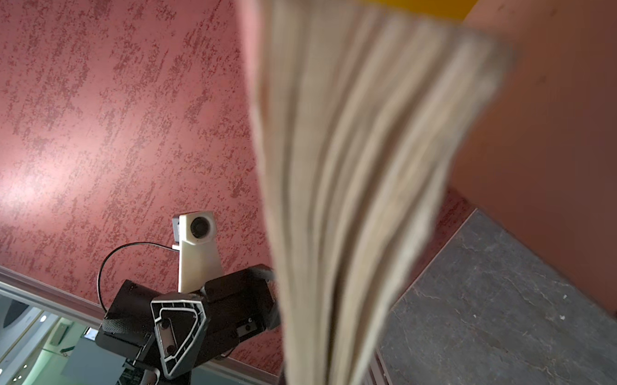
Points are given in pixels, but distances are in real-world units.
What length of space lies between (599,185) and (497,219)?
0.04m

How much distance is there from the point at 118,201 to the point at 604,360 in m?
0.81

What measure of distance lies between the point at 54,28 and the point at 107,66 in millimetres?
89

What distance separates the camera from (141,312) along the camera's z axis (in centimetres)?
34.4

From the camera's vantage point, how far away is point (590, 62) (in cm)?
14.1

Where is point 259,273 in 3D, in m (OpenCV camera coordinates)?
(-0.053, 0.081, 0.334)

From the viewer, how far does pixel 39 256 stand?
25.52 inches

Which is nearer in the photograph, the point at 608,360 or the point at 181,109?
the point at 608,360

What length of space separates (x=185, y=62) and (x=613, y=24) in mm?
563

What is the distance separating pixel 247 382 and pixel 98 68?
29.72 inches

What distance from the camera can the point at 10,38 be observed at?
50.6cm

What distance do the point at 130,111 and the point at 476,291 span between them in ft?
2.35

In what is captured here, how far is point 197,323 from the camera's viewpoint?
0.25 meters

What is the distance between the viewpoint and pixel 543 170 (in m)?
0.14

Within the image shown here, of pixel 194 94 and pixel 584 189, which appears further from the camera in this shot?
pixel 194 94

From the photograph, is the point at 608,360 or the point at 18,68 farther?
the point at 18,68

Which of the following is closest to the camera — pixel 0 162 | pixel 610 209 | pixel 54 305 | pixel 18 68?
pixel 610 209

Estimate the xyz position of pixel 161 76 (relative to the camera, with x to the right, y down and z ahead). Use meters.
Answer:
(-0.264, -0.195, 0.555)

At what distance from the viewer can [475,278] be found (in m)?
0.61

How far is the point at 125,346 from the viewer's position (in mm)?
347

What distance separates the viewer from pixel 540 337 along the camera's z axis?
0.47 m

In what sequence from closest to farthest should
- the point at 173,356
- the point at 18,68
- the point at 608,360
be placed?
the point at 173,356
the point at 608,360
the point at 18,68

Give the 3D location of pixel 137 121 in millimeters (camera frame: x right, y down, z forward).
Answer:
(-318, -125, 577)
